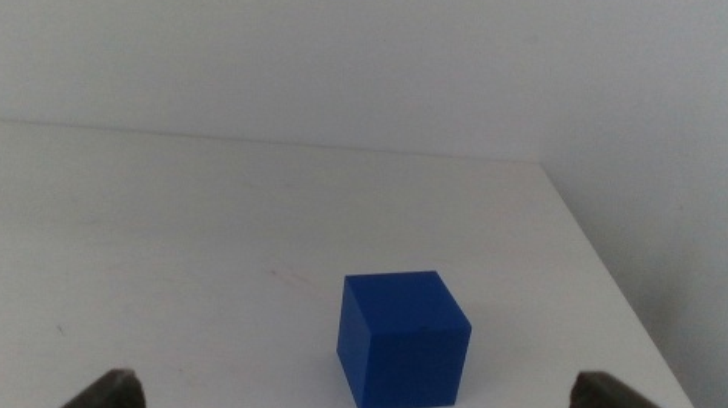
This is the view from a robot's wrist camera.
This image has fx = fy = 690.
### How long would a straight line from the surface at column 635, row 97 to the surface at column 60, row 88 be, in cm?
approximately 51.6 cm

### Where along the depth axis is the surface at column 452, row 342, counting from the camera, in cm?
approximately 33.6 cm

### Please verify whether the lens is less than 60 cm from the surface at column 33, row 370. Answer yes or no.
yes

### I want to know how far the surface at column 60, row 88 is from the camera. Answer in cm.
approximately 61.5 cm

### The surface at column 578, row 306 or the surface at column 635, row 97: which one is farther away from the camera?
the surface at column 635, row 97

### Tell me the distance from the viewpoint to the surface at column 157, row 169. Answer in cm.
approximately 55.7 cm

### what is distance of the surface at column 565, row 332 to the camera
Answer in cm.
approximately 43.3 cm

